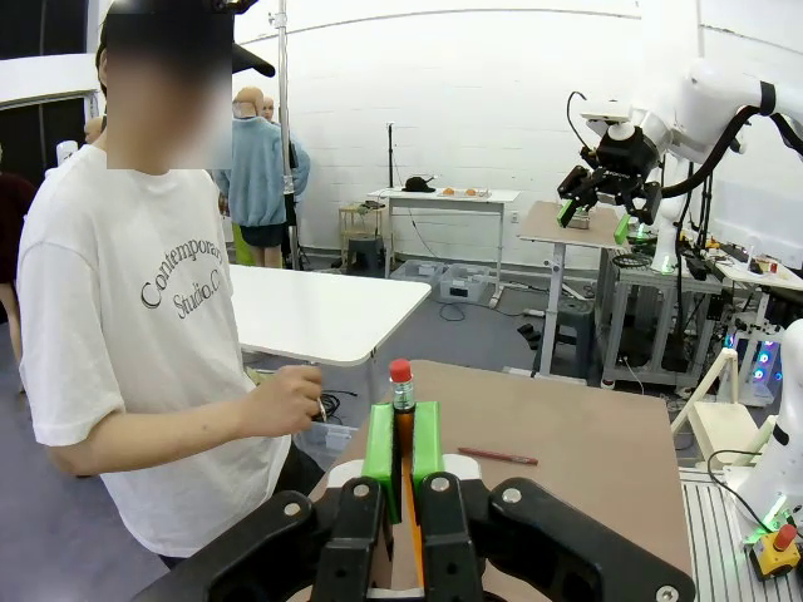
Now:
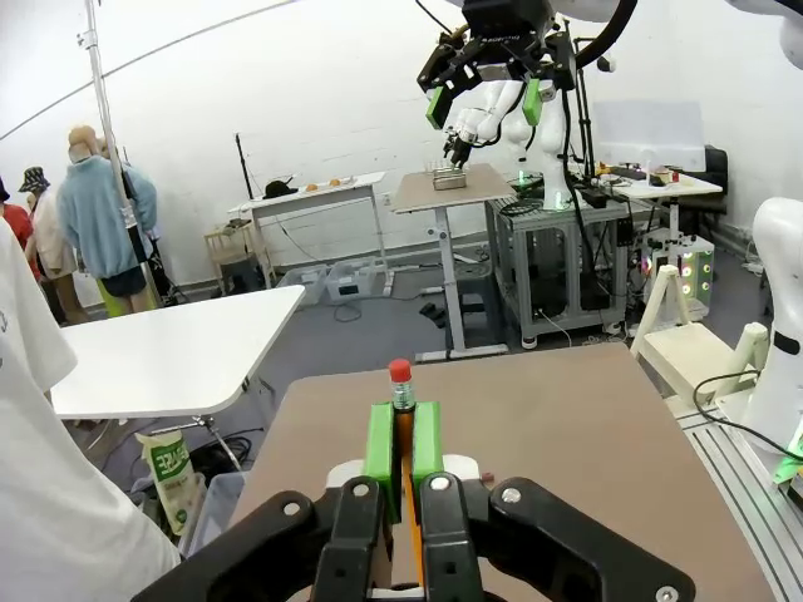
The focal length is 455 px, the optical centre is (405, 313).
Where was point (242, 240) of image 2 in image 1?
[374, 222]
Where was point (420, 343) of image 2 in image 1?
[511, 359]
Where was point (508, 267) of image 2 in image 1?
[608, 311]
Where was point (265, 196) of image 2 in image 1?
[404, 188]
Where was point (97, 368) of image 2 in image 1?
[242, 306]
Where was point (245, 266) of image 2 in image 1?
[370, 246]
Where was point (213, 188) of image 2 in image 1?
[356, 166]
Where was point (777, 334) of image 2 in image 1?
[776, 426]
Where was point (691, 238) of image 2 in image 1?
[776, 328]
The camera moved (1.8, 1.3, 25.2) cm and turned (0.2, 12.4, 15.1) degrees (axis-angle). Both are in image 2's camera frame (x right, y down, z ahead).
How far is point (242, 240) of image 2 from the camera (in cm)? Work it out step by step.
Same point in image 1: (374, 222)
Lens distortion: too large to triangulate
Depth ≈ 356.1 cm
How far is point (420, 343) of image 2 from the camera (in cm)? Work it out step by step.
Same point in image 1: (511, 359)
Lens distortion: small
Without the rotation = (511, 359) rotated by (-0.2, -12.4, -15.1) degrees = (420, 344)
Shift in y = 344 - 343 = 1 px, too small to triangulate
Depth ≈ 274.3 cm
